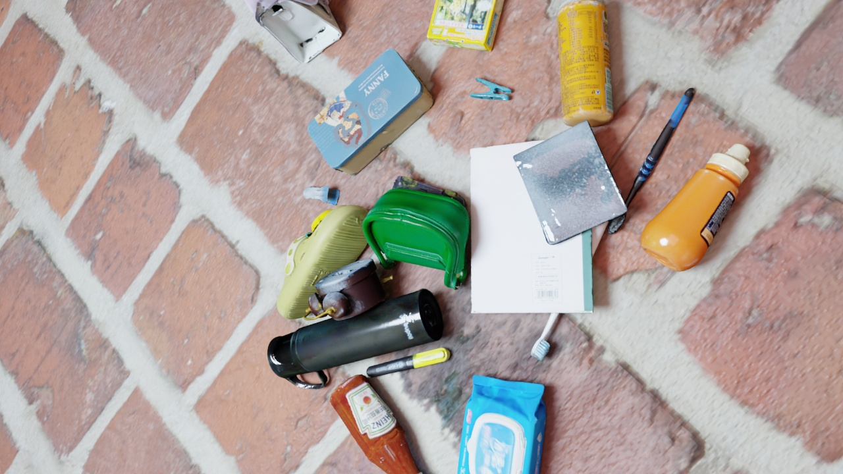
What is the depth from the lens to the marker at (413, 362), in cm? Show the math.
Edges: (366, 372), (451, 352)
Actual size parallel to the image plane ≈ 11.5 cm
Size in pixels = √((451 − 366)² + (372 − 352)²) = 87 px
Focal length ≈ 600 px
Distance from the camera = focal length × actual size / size in pixels = 600 × 11.5 / 87 = 79.3 cm
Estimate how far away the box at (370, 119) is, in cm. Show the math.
Edges: (321, 155), (413, 72)
Actual size parallel to the image plane ≈ 17.1 cm
Size in pixels = √((413 − 321)² + (155 − 72)²) = 124 px
Distance from the camera = focal length × actual size / size in pixels = 600 × 17.1 / 124 = 82.7 cm
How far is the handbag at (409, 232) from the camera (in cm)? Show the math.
Edges: (363, 232), (470, 232)
Actual size parallel to the image plane ≈ 13.4 cm
Size in pixels = 470 − 363 = 107 px
Distance from the camera = focal length × actual size / size in pixels = 600 × 13.4 / 107 = 75.1 cm
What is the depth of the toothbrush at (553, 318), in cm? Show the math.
Edges: (605, 226), (534, 357)
Actual size parallel to the image plane ≈ 17.6 cm
Size in pixels = √((605 − 534)² + (357 − 226)²) = 149 px
Distance from the camera = focal length × actual size / size in pixels = 600 × 17.6 / 149 = 70.9 cm
